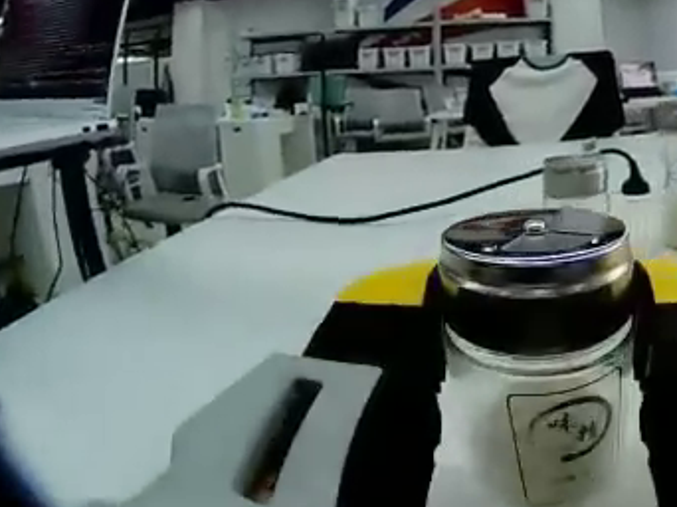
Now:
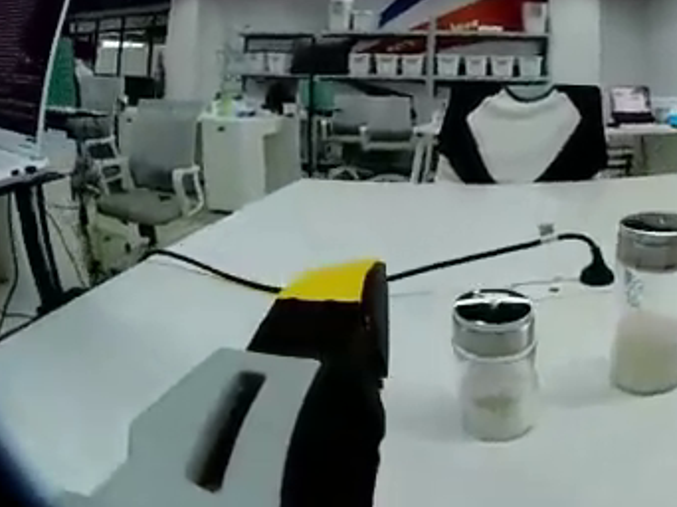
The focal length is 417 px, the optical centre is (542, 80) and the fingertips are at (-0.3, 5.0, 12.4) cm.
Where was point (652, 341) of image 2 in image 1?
out of view
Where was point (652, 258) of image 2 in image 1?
out of view
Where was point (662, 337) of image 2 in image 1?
out of view
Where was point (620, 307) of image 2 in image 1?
[663, 193]
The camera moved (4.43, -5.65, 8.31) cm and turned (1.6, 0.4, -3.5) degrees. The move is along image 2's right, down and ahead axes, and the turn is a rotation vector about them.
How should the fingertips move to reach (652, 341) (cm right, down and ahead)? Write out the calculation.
Same point in image 1: out of view, so can't triangulate
Estimated depth ≈ 21.7 cm
Right of the camera ≈ 6.9 cm
Down from the camera ≈ 16.3 cm
Offset = (right, down, depth) - fingertips = (6.9, 16.3, 21.7) - (-0.3, 5.0, 12.4) = (7.2, 11.3, 9.3) cm
Between the fingers? no
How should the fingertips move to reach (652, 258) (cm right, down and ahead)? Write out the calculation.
Same point in image 1: out of view, so can't triangulate
Estimated depth ≈ 22.1 cm
Right of the camera ≈ 6.4 cm
Down from the camera ≈ 10.3 cm
Offset = (right, down, depth) - fingertips = (6.4, 10.3, 22.1) - (-0.3, 5.0, 12.4) = (6.7, 5.3, 9.7) cm
Between the fingers? no
